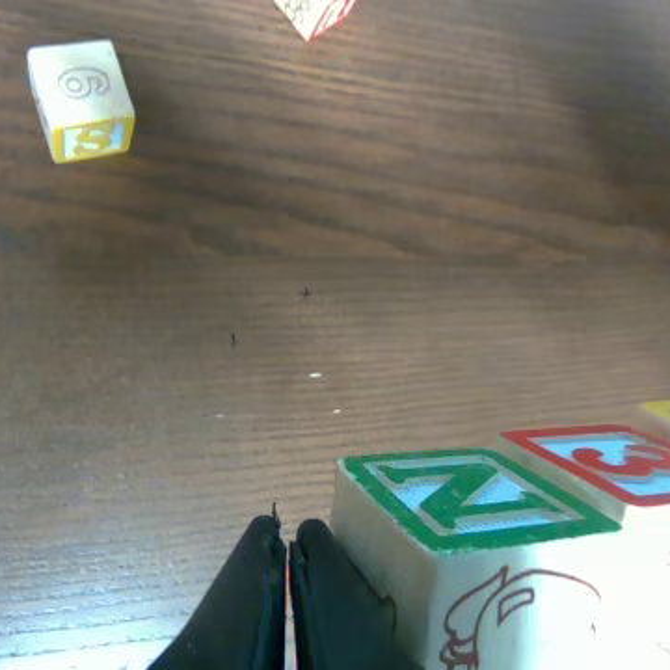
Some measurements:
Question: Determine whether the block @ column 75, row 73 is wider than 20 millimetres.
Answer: Yes

